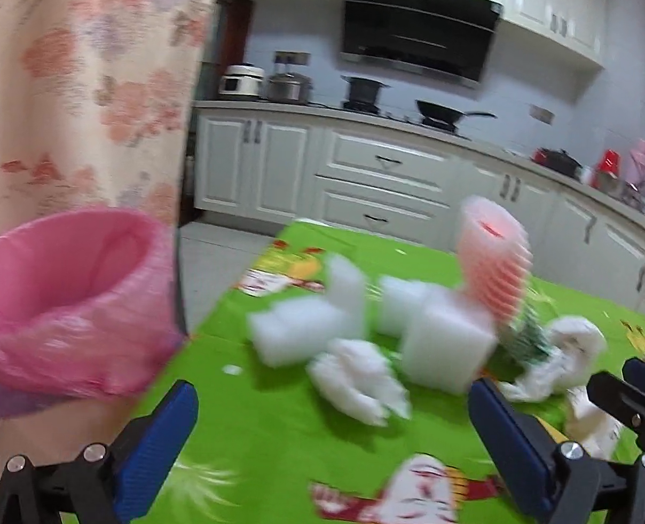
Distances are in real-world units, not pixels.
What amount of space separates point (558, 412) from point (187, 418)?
0.305 meters

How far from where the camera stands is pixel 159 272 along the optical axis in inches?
8.91

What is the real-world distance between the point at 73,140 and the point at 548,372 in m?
0.598

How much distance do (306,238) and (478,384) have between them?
15.94 inches

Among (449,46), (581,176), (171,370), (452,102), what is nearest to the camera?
(171,370)

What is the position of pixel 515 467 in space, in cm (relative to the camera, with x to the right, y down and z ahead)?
(5.3, 5.5, 6.6)

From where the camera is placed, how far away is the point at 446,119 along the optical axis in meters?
1.671

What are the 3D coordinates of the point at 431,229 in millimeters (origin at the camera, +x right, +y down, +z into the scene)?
(589, -185, 1718)

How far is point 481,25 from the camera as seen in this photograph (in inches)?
54.59

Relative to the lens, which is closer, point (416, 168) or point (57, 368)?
point (57, 368)

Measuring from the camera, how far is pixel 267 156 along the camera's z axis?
177.9 cm

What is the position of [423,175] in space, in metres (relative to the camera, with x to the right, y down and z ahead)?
(0.520, -0.455, 1.620)

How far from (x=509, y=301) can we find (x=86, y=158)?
537mm

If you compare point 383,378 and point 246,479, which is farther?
point 383,378

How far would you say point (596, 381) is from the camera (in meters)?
0.118

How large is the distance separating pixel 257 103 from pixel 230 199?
607mm

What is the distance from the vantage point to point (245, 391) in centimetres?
22.5

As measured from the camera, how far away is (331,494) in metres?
0.161

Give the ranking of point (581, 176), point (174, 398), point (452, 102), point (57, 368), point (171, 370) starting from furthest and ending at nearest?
1. point (452, 102)
2. point (581, 176)
3. point (171, 370)
4. point (57, 368)
5. point (174, 398)

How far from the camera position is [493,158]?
148.2 cm

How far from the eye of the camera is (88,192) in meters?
0.379

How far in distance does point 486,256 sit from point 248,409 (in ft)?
0.699

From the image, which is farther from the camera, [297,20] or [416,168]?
[297,20]
